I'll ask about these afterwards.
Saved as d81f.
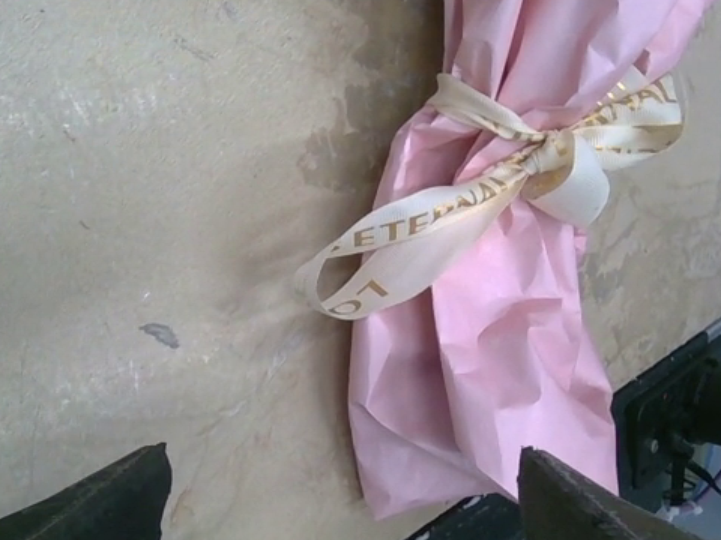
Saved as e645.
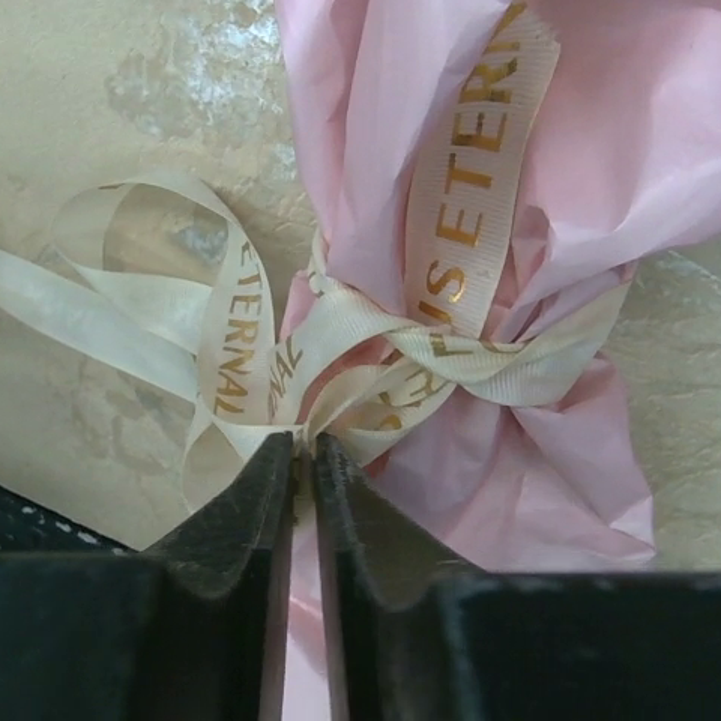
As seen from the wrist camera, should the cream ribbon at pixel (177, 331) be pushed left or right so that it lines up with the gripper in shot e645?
right
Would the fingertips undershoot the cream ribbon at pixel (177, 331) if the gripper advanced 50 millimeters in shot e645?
yes
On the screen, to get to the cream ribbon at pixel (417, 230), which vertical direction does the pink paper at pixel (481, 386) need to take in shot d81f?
up
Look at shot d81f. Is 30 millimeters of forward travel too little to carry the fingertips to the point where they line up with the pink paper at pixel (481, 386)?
yes
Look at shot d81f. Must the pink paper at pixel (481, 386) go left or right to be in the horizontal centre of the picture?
left
